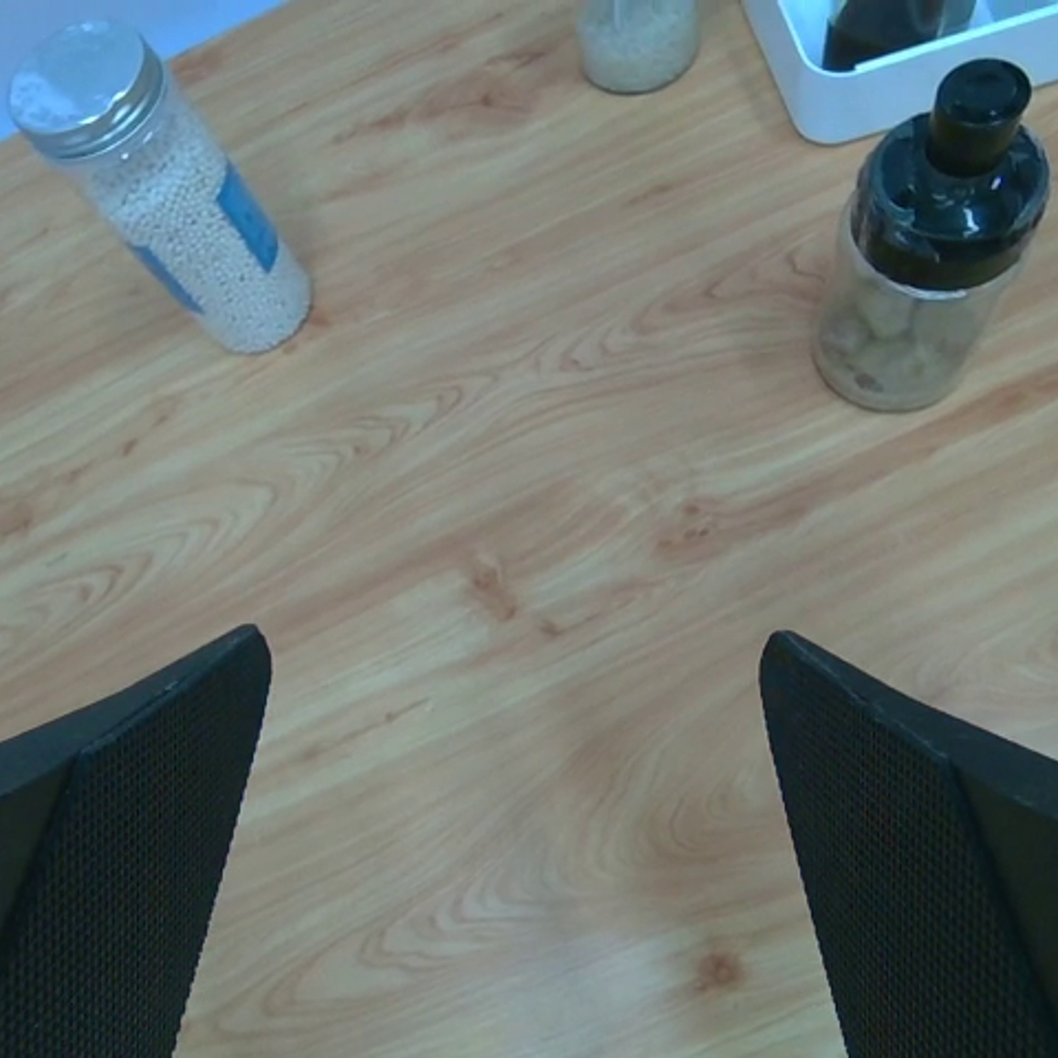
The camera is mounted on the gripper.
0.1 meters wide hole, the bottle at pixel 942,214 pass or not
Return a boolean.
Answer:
True
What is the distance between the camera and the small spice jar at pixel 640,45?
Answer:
The small spice jar at pixel 640,45 is at a depth of 16.9 inches.
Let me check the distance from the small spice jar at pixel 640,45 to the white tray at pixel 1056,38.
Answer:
The white tray at pixel 1056,38 lies at a distance from the small spice jar at pixel 640,45 of about 7.4 inches.
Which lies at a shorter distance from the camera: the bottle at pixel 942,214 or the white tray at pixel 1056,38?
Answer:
Of the bottle at pixel 942,214 and the white tray at pixel 1056,38, the camera is closer to the bottle.
